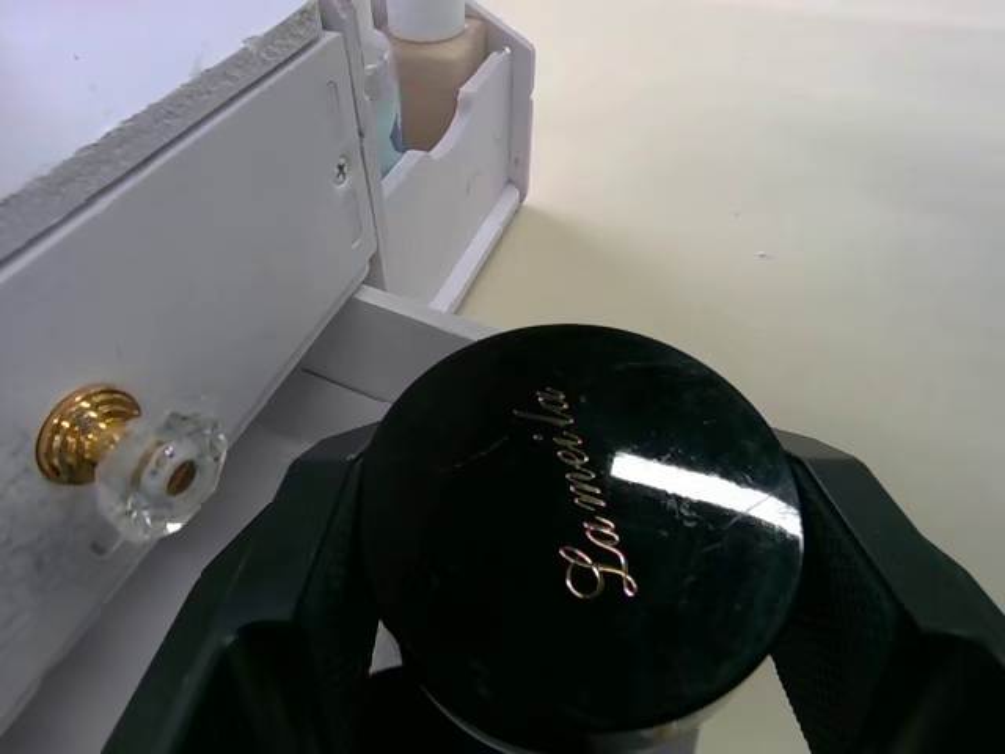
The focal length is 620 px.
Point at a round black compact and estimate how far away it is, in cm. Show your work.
Location: (581, 525)
Edge pixels: (363, 538), (803, 538)
Size in pixels = 803 - 363 = 440 px
Actual size ~ 4.7 cm
Distance from the camera = focal length * actual size / size in pixels = 620 * 4.7 / 440 = 6.6 cm
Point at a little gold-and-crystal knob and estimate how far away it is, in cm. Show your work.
Location: (151, 470)
Edge pixels: (66, 397), (202, 504)
Size in pixels = sqrt((202 - 66)**2 + (504 - 397)**2) = 173 px
Actual size ~ 2.1 cm
Distance from the camera = focal length * actual size / size in pixels = 620 * 2.1 / 173 = 7.5 cm
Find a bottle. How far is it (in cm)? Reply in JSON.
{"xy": [437, 43], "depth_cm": 19.4}
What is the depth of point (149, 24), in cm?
9.5
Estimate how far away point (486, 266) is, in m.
0.238
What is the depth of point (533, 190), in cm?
27.2
